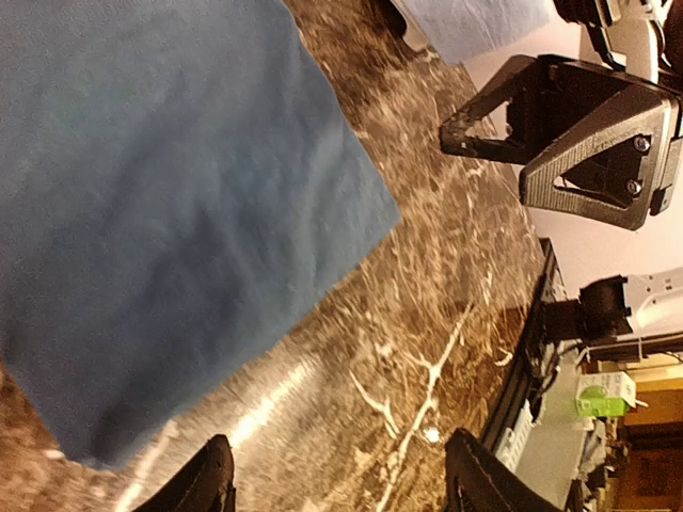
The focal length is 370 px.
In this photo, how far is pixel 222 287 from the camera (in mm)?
170

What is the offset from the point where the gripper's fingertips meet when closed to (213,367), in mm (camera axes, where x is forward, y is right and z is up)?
(63, -56, 4)

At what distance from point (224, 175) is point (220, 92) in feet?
0.16

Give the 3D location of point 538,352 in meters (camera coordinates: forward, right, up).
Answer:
(0.450, 0.291, -0.135)

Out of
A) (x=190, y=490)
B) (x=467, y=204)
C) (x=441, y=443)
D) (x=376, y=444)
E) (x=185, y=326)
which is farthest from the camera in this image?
(x=467, y=204)

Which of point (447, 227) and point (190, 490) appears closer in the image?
point (190, 490)

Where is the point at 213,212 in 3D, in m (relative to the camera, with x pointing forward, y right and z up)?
(0.180, -0.061, 0.023)

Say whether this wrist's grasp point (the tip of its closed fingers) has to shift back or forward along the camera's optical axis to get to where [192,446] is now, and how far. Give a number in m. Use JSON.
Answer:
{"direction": "forward", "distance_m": 0.062}

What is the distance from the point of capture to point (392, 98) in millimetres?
331

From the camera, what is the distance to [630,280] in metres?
0.38

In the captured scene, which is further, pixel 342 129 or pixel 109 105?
pixel 342 129

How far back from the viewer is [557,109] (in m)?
0.18

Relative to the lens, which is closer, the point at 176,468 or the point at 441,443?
the point at 441,443

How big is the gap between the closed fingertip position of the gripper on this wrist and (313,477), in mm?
130

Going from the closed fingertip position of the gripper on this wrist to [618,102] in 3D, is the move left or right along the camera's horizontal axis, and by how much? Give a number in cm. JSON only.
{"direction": "right", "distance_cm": 11.9}

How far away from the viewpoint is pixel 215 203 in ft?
0.59

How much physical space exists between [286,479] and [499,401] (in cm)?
29.2

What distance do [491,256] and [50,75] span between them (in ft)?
1.45

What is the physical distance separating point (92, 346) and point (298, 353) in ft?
0.38

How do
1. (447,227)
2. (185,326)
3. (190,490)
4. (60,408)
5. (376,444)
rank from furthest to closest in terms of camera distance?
1. (447,227)
2. (376,444)
3. (185,326)
4. (60,408)
5. (190,490)

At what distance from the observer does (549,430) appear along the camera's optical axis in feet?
1.59

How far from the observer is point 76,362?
0.379 feet

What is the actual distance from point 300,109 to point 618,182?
0.616 ft

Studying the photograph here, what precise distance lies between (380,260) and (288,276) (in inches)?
3.73

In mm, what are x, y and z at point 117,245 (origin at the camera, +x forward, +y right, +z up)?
(141, -94, 5)

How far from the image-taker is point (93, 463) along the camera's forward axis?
11.4 centimetres

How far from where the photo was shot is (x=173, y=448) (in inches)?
5.80
